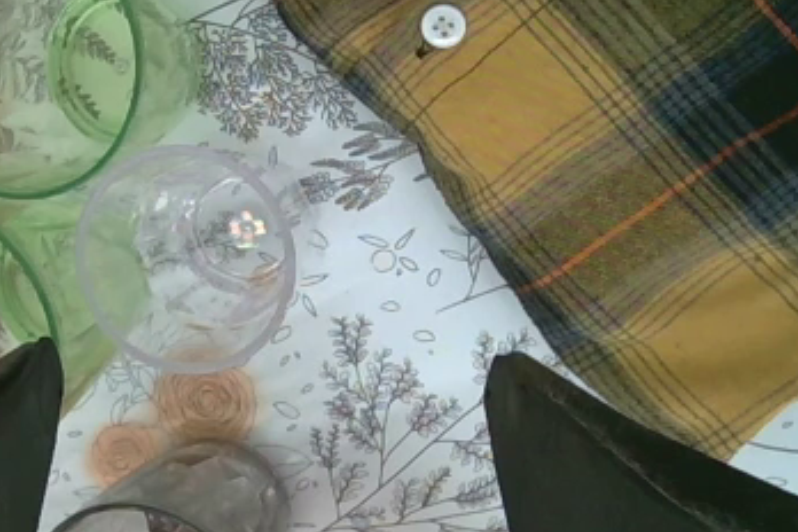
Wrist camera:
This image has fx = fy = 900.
is the plaid cloth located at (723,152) left of the jaws
Answer yes or no. Answer: No
Work out how far the plaid cloth is from the camera's viewpoint. Answer: 9.6 in
